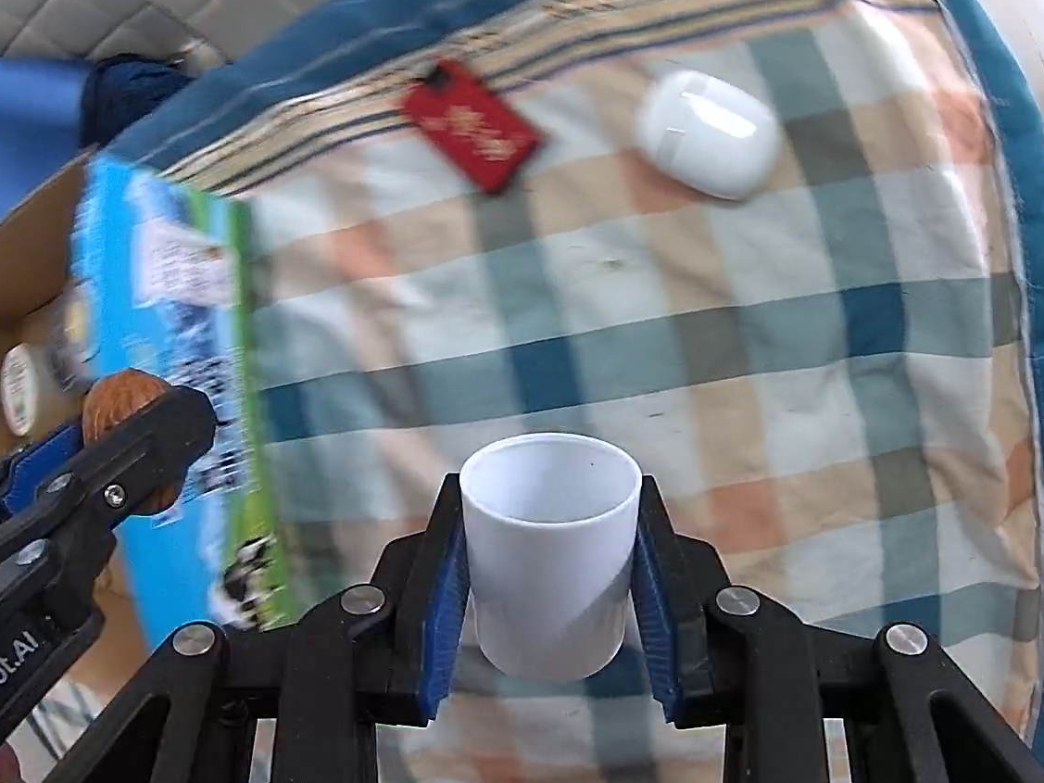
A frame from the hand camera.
| the white cup width | 1.2 in |
